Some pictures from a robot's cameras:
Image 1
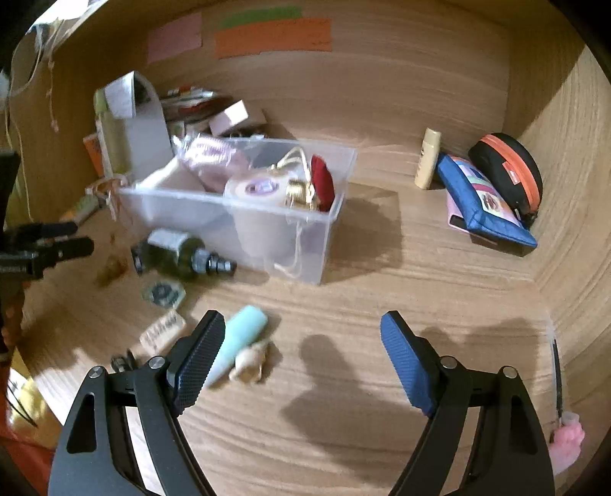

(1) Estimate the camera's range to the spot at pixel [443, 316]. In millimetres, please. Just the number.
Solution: 171
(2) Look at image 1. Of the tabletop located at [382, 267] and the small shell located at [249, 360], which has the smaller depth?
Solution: small shell
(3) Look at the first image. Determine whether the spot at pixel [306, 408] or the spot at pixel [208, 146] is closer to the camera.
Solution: spot at pixel [306, 408]
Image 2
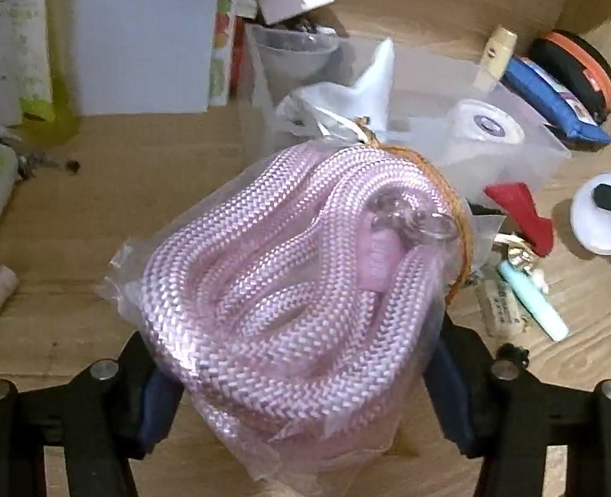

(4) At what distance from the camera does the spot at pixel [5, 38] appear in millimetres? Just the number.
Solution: 209
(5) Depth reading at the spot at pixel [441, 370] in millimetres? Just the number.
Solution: 87
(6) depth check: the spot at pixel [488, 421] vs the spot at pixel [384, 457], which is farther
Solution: spot at pixel [384, 457]
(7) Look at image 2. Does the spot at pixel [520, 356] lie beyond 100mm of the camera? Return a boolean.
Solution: true
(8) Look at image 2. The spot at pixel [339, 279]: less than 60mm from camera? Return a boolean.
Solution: false
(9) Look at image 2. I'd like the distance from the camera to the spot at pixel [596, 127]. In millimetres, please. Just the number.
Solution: 417
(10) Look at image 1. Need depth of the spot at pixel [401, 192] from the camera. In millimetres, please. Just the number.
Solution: 333
